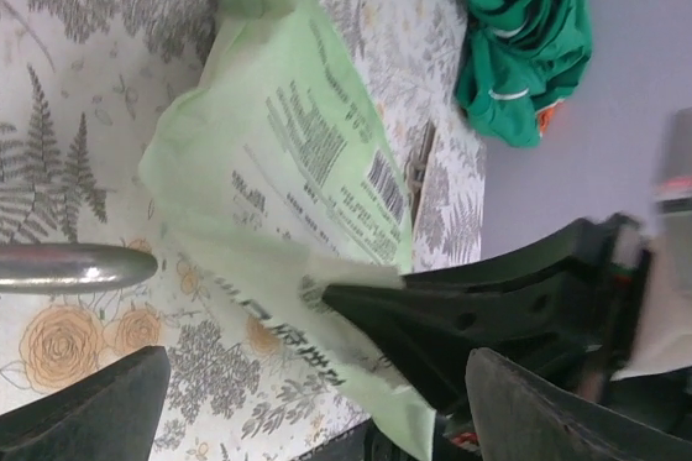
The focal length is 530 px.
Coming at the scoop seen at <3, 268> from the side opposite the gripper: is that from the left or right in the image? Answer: left
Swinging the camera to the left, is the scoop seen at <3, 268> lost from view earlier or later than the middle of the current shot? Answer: later
